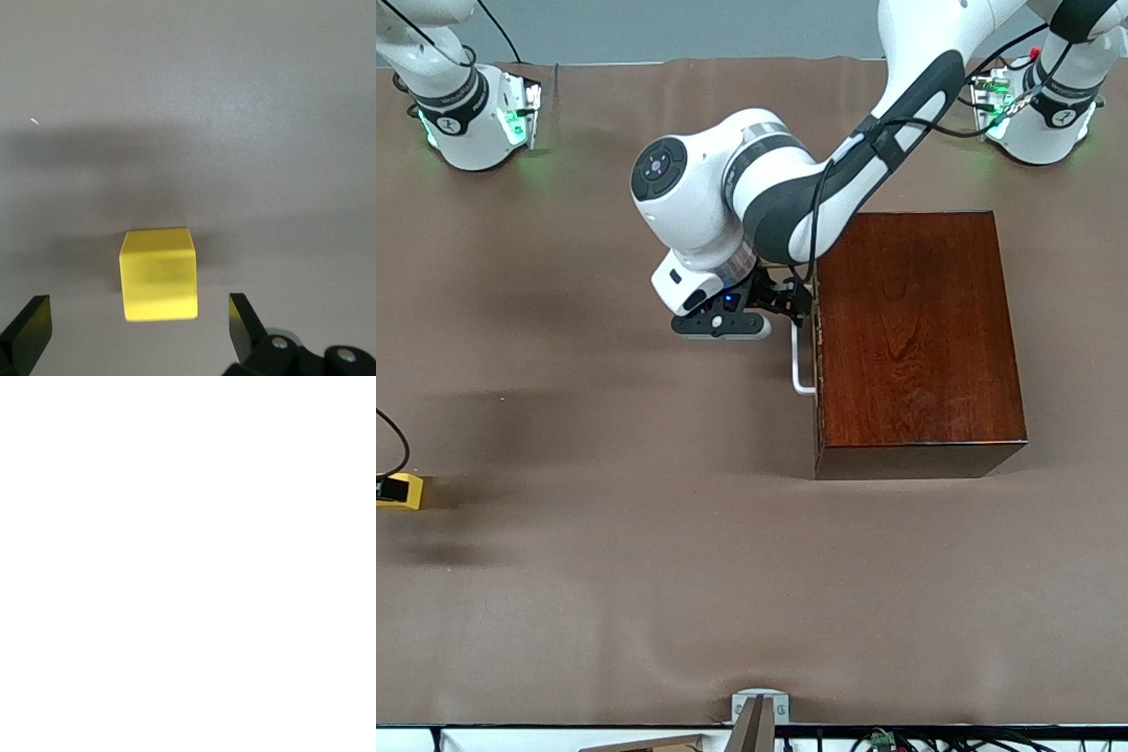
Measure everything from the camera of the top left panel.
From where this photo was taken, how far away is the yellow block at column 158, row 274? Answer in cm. 20 cm
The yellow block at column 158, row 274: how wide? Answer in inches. 2 in
